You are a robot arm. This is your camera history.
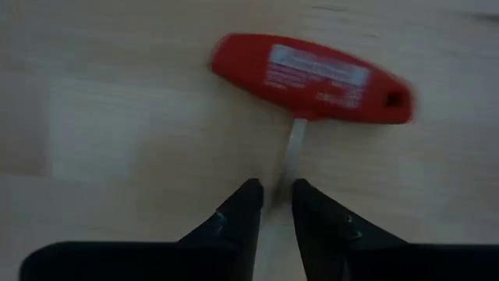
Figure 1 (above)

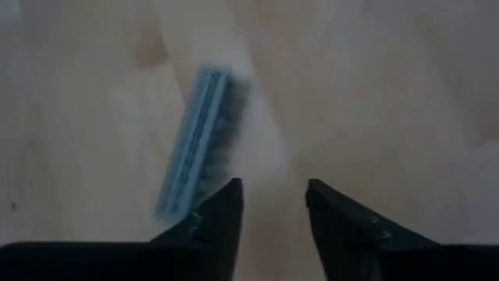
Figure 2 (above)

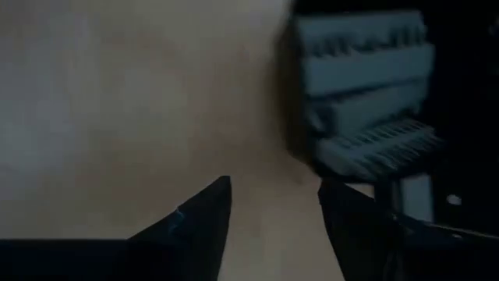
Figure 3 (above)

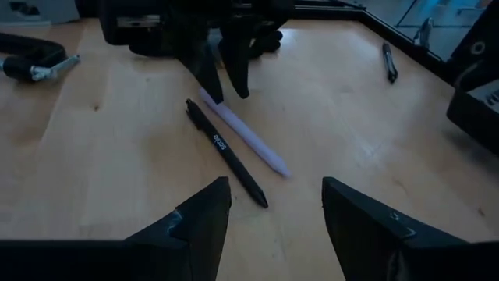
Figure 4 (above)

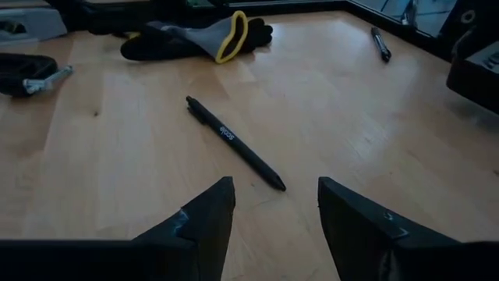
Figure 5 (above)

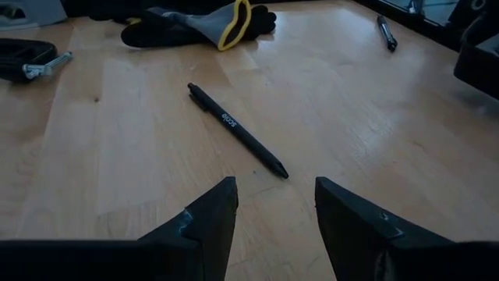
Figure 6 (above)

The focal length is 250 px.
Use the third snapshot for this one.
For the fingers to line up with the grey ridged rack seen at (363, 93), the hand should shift 5 cm to the right.
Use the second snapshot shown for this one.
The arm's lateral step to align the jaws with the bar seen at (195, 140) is 4 cm to the left.
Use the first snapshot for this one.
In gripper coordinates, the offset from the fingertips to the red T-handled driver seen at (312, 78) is 1 cm to the right, 5 cm up and 1 cm back.
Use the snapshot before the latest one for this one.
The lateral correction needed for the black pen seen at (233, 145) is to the left.
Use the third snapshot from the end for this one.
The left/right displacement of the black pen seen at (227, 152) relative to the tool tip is 3 cm to the left.
